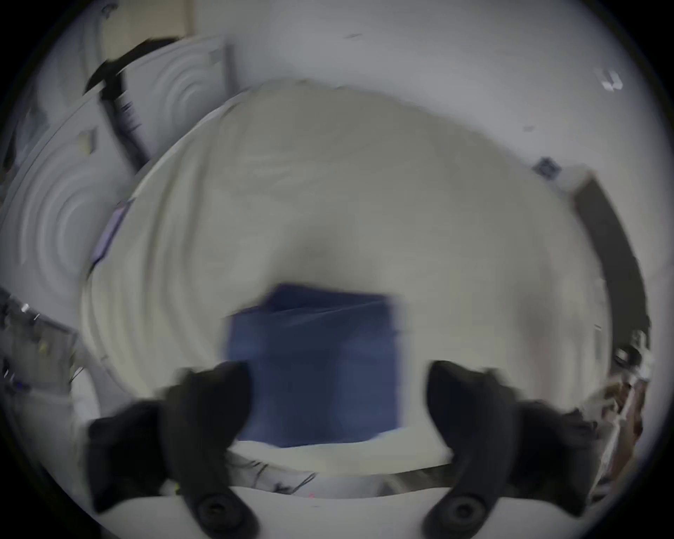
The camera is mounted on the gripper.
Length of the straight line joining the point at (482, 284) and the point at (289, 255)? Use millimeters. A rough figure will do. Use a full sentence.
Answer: The Euclidean distance from the point at (482, 284) to the point at (289, 255) measures 446 mm.
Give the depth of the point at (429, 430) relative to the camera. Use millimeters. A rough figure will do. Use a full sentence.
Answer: The range from the camera to the point at (429, 430) is 261 mm.
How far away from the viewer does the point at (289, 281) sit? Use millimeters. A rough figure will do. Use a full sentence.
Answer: From the lens, the point at (289, 281) is about 309 mm away.
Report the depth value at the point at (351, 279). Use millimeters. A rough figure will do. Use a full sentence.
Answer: The camera sees the point at (351, 279) at a depth of 334 mm.
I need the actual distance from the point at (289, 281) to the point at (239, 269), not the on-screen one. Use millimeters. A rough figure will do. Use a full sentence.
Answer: The 3D distance between the point at (289, 281) and the point at (239, 269) comes to 84 mm.
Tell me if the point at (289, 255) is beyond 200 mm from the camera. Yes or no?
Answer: yes
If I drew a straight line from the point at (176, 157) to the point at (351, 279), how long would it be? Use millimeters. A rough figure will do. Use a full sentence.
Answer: The actual distance between the point at (176, 157) and the point at (351, 279) is close to 562 mm.
